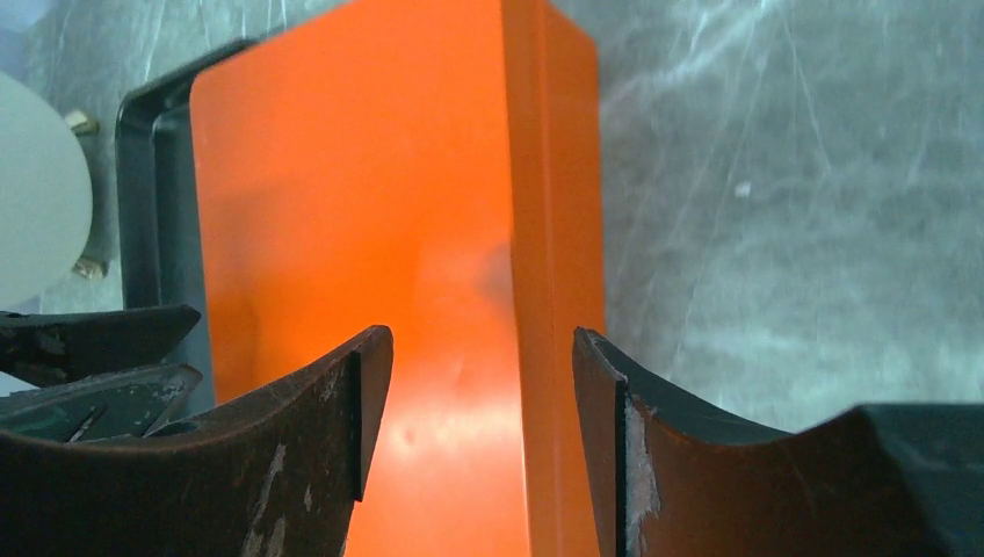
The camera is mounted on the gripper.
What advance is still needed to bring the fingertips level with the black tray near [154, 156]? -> ~28.5 cm
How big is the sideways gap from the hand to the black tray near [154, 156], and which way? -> 30.4 cm to the left
